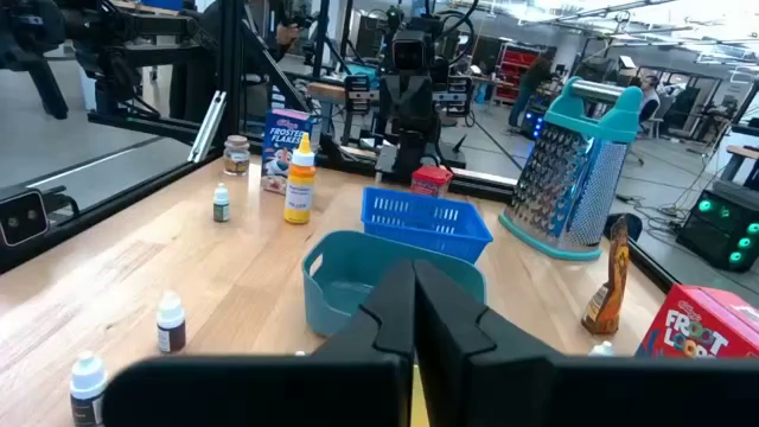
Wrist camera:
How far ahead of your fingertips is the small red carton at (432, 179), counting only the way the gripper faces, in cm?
It's 42.1 centimeters.
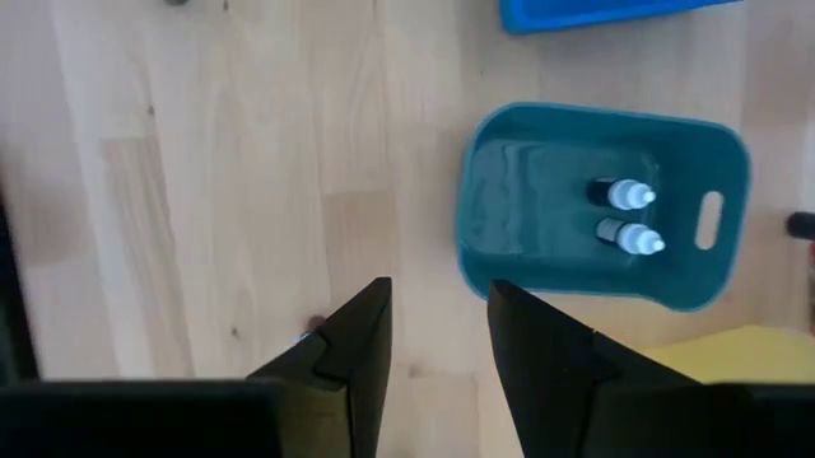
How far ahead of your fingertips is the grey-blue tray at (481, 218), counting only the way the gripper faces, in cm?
It's 15.8 centimeters.
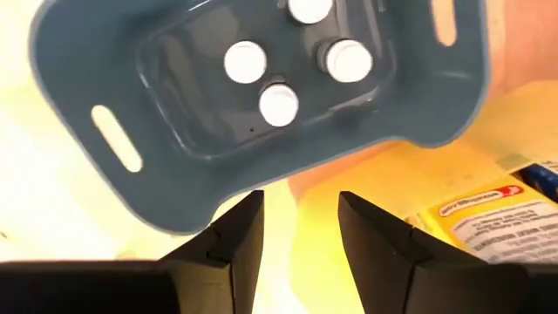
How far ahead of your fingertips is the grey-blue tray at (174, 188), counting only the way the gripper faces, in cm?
It's 3.6 centimeters.
